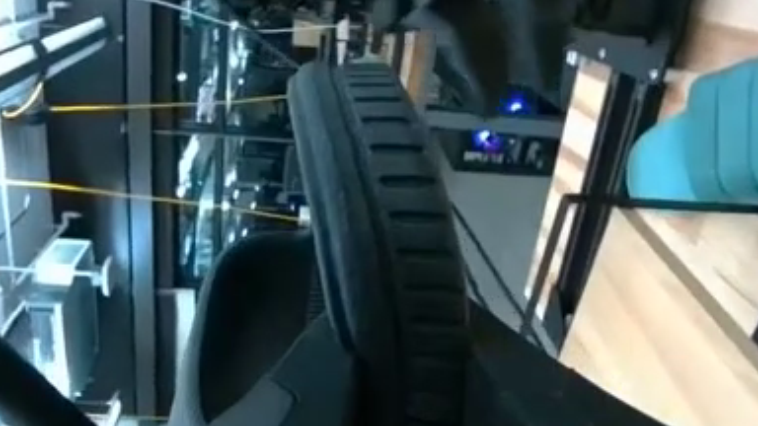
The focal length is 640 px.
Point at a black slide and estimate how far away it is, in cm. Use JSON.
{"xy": [387, 249], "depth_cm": 8.9}
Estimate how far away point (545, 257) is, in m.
0.83
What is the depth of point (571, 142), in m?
0.78
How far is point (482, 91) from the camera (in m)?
0.37
